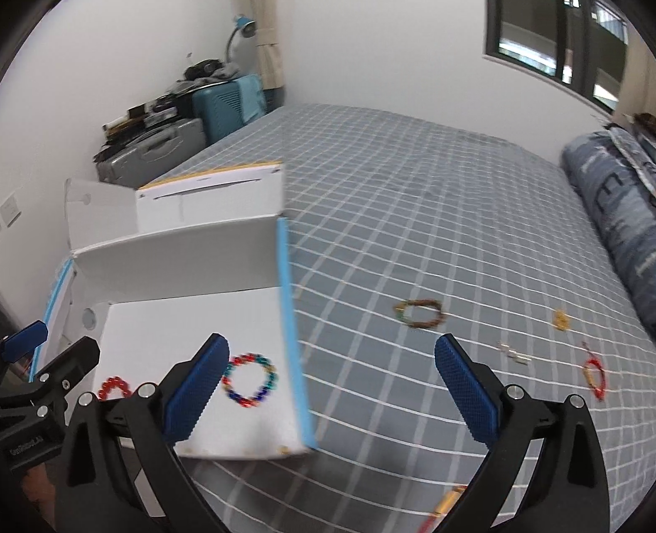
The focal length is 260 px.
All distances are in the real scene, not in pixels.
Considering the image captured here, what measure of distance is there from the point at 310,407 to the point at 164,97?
121.1cm

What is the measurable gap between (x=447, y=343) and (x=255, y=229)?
9.23 inches

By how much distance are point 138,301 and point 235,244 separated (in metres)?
0.21

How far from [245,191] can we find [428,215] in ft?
1.25

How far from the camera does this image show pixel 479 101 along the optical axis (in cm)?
77.1

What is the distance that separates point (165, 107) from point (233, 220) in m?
0.95

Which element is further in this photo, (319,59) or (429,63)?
(319,59)

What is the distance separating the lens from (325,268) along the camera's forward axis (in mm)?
383

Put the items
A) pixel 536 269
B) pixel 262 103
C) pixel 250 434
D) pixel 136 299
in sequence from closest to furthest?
pixel 250 434 < pixel 136 299 < pixel 536 269 < pixel 262 103

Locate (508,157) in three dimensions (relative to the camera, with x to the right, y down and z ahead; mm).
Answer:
(696, -423, 741)

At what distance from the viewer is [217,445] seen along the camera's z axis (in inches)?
7.99

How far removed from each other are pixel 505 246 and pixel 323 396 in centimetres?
46.1

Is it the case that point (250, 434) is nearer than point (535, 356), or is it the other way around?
point (250, 434)

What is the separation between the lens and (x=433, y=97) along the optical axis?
0.86 meters

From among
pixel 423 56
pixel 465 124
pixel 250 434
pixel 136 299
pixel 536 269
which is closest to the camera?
pixel 250 434

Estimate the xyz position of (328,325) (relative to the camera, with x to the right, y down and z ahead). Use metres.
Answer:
(0.000, 0.073, 0.313)

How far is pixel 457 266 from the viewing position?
0.40m

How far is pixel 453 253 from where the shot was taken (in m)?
0.42

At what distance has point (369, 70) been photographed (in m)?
0.89

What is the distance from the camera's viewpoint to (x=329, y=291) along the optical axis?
352 mm

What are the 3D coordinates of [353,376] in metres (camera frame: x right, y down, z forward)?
(0.028, 0.122, 0.265)

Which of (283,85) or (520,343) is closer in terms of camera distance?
(520,343)

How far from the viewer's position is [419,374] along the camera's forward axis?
261 millimetres
